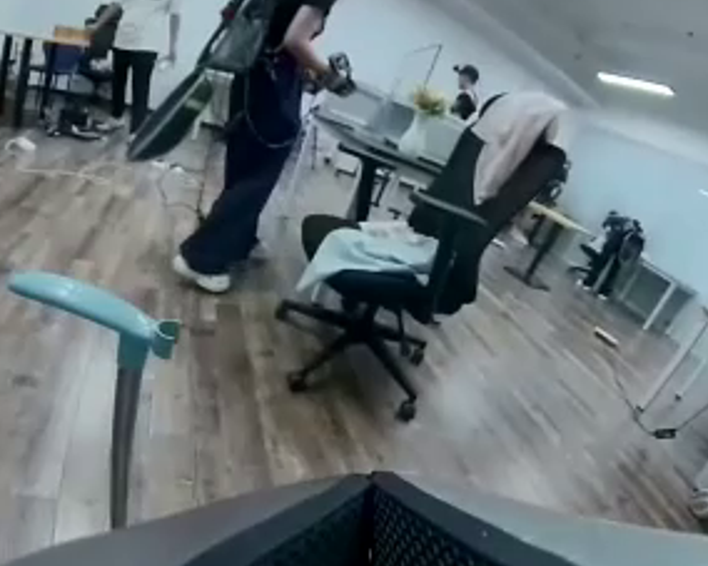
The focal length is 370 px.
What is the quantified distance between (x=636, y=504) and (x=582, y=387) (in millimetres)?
848

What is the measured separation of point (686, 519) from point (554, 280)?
3352 millimetres

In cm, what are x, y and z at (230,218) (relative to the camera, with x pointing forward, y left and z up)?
(146.8, 49.6, 26.0)

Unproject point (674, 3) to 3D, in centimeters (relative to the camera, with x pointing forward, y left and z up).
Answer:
(291.2, -366.5, 325.8)

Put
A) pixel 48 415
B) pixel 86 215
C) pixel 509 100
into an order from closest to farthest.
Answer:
1. pixel 48 415
2. pixel 509 100
3. pixel 86 215

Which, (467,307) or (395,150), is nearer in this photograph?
(395,150)

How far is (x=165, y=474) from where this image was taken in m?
0.789

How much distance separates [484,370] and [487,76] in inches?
188.45

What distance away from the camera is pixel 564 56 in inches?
187.27

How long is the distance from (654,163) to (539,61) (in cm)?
230.3

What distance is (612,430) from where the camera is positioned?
165.6cm

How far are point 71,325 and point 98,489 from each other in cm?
59.6

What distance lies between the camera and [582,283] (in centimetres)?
470.3

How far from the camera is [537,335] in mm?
2434

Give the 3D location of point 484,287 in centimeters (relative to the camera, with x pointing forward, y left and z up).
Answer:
(291.8, -104.9, -4.0)

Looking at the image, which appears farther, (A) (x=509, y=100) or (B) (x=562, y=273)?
(B) (x=562, y=273)

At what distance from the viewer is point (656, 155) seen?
4.505 metres

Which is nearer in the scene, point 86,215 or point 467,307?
point 86,215

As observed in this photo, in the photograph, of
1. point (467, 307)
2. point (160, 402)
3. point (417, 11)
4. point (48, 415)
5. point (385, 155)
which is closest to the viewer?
point (48, 415)

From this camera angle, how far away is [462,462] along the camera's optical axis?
3.827 ft

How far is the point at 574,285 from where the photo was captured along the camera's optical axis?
4498 millimetres

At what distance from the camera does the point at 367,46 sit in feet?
14.189

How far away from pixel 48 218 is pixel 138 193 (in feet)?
2.161
